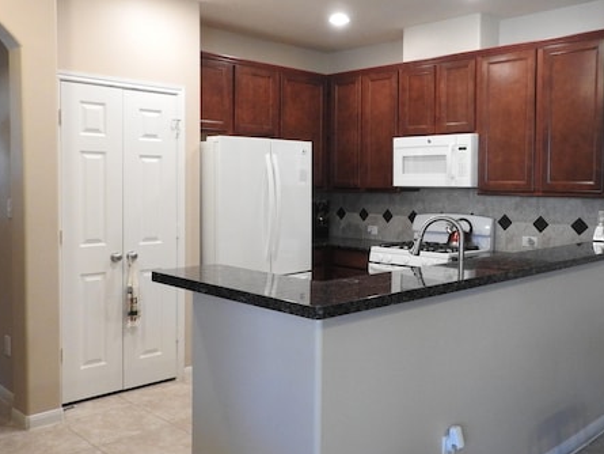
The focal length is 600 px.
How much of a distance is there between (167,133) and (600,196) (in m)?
2.90

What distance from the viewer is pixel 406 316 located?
6.80 feet

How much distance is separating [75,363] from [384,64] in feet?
11.6

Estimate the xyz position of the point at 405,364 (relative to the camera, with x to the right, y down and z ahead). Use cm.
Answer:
(36, 48, 209)

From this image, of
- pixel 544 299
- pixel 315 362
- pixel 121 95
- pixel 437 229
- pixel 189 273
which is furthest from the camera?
pixel 437 229

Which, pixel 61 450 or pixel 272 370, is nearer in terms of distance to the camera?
pixel 272 370

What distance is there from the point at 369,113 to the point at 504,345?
295 cm

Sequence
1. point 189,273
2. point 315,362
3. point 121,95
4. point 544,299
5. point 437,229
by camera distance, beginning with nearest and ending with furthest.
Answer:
1. point 315,362
2. point 189,273
3. point 544,299
4. point 121,95
5. point 437,229

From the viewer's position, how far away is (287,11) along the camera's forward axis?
4.40 meters

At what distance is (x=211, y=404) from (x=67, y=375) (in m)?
1.97

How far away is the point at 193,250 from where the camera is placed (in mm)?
4388

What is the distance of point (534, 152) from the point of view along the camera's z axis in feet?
13.1

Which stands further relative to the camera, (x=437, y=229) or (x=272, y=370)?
(x=437, y=229)

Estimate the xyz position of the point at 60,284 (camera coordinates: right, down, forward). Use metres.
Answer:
(-1.46, 0.35, 3.74)

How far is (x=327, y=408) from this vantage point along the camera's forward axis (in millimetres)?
1848

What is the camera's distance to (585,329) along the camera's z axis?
10.2 ft

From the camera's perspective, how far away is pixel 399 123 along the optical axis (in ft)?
15.8

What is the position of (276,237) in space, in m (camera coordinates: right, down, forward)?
(-0.19, 0.07, 4.52)

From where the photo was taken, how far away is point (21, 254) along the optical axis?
3515 millimetres

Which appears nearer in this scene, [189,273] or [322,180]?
[189,273]

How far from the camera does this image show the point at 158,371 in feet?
14.0

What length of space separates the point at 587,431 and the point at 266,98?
130 inches

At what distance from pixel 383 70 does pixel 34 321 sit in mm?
3181
